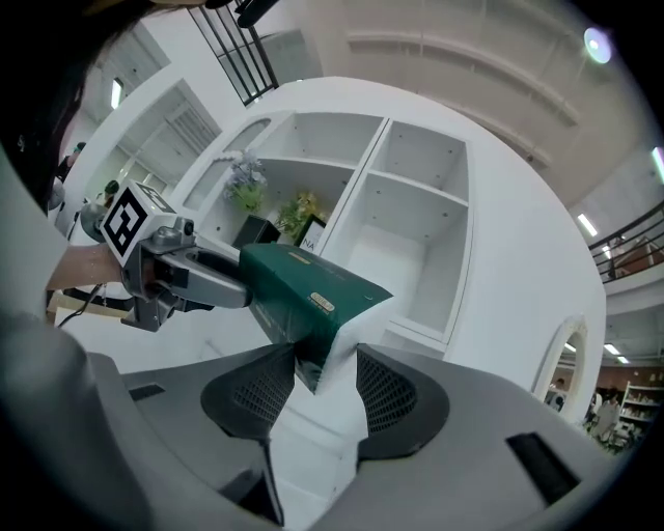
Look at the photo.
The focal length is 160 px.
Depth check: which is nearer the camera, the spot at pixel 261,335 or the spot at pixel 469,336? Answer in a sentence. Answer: Looking at the spot at pixel 261,335 and the spot at pixel 469,336, what sits nearer the lens is the spot at pixel 469,336.
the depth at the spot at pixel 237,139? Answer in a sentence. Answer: The distance between the lens and the spot at pixel 237,139 is 53.1 centimetres.
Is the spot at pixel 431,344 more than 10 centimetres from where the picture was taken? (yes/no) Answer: Yes
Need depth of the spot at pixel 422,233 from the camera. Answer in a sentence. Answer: The spot at pixel 422,233 appears at a camera distance of 46.7 centimetres.
